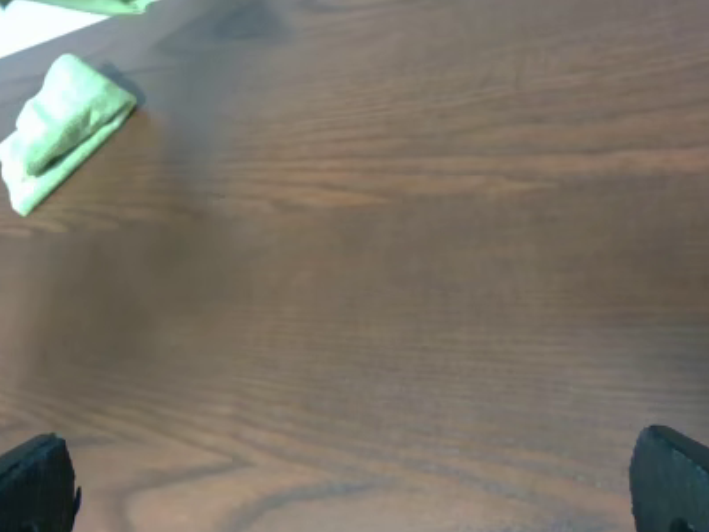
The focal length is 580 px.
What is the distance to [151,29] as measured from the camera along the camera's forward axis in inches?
27.40

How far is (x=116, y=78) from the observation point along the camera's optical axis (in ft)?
2.211

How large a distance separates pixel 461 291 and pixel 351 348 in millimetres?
74

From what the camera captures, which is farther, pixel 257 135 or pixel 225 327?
pixel 257 135

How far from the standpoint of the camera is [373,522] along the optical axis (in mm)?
293

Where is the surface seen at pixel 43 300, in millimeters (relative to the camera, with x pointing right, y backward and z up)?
(-286, -519, -32)

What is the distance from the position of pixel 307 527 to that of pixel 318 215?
207 millimetres

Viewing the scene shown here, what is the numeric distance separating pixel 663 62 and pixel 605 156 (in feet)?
0.241

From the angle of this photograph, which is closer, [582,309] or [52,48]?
[582,309]

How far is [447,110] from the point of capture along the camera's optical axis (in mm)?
408

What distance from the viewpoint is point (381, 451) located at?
0.308 m

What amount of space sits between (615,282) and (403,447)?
139 millimetres

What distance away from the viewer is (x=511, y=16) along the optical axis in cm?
42.5

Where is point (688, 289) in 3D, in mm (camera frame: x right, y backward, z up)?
(161, -279, -12)

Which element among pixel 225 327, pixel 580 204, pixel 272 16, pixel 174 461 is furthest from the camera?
pixel 272 16

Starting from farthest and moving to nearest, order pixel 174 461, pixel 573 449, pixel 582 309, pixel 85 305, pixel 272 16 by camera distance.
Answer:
pixel 272 16 > pixel 85 305 > pixel 174 461 > pixel 582 309 > pixel 573 449

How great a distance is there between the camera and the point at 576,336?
292 mm

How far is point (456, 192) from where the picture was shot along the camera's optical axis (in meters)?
0.369

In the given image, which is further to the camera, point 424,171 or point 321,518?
point 424,171

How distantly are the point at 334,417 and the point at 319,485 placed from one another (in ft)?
0.123

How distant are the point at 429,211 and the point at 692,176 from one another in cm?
14.6

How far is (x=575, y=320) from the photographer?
297 mm

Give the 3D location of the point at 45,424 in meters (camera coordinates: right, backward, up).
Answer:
(-0.240, -0.438, -0.123)
